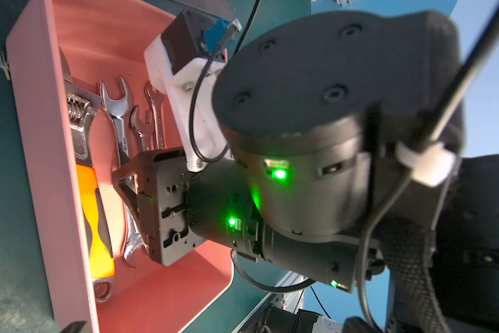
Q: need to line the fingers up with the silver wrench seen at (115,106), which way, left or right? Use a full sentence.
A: Compared with the jaws, the silver wrench seen at (115,106) is off to the left.
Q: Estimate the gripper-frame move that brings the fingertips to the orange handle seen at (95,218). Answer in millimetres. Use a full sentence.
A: In the gripper's frame, the offset from the fingertips to the orange handle seen at (95,218) is 104 mm left, 44 mm down and 110 mm forward.
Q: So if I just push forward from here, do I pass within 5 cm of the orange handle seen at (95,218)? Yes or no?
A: no
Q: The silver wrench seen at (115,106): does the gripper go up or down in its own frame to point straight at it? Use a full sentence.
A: In the gripper's own frame, pointing straight at the silver wrench seen at (115,106) requires the gripper to move up.
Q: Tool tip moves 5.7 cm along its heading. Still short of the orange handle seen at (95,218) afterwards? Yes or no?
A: yes
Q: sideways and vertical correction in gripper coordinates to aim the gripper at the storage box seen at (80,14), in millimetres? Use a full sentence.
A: Aligning the claw with the storage box seen at (80,14) in the end effector's frame takes 89 mm left and 95 mm up.
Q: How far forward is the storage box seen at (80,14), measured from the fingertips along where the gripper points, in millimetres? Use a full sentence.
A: The along-axis distance from the fingertips to the storage box seen at (80,14) works out to 123 mm.
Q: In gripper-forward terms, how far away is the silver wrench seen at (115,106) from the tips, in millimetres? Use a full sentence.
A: The silver wrench seen at (115,106) lies ahead of the gripper tips, along the gripper axis, by 168 mm.
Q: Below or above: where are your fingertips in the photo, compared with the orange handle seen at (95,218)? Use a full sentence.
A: In the photo, the fingertips are below the orange handle seen at (95,218).
